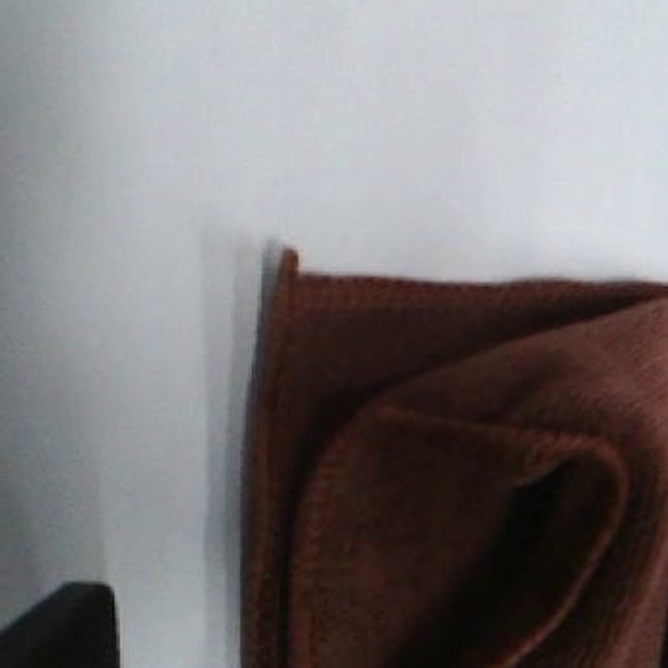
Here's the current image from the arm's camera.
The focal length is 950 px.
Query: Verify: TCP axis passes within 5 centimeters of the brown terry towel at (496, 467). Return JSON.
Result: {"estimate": true}
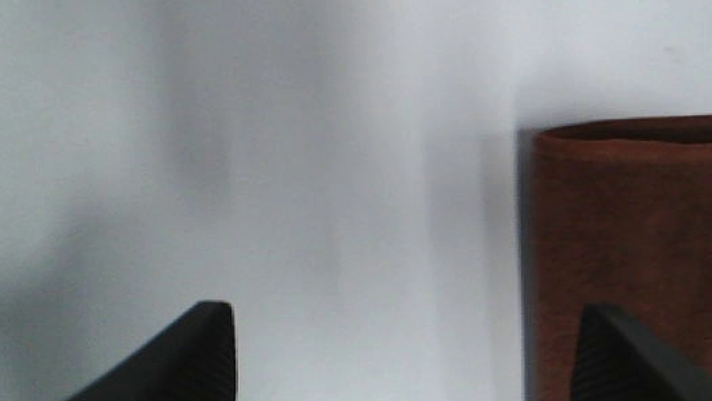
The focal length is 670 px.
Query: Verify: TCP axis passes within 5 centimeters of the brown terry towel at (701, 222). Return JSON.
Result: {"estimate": false}
